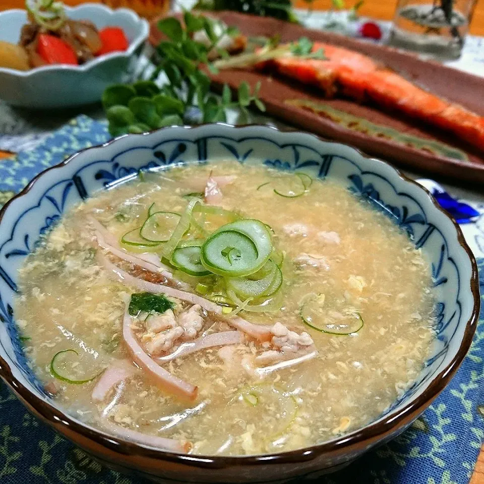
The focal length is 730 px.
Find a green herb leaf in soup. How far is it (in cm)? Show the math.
Location: (149, 303)
Edge pixels: (129, 304), (174, 303)
Span in the image = √((174 − 129)² + (304 − 303)²) = 45 px
True span ≈ 1.4 cm
Depth = focal length × true span / span in the image = 730 × 1.4 / 45 = 22.7 cm
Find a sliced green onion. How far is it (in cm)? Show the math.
Location: (237, 248)
Edge pixels: (201, 262), (270, 236)
Span in the image = √((270 − 201)² + (262 − 236)²) = 74 px
True span ≈ 2.3 cm
Depth = focal length × true span / span in the image = 730 × 2.3 / 74 = 22.7 cm
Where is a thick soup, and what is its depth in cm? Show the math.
Location: (226, 310)
Edge pixels: (17, 310), (432, 310)
Span in the image = 432 − 17 = 415 px
True span ≈ 12.7 cm
Depth = focal length × true span / span in the image = 730 × 12.7 / 415 = 22.3 cm
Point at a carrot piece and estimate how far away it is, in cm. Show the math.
Location: (55, 50)
Edge pixels: (38, 41), (77, 62)
Span in the image = √((77 − 38)² + (62 − 41)²) = 44 px
True span ≈ 2.3 cm
Depth = focal length × true span / span in the image = 730 × 2.3 / 44 = 38.2 cm
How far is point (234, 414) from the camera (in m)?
0.199
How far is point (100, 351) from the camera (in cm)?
21.3
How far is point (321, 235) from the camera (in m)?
0.256
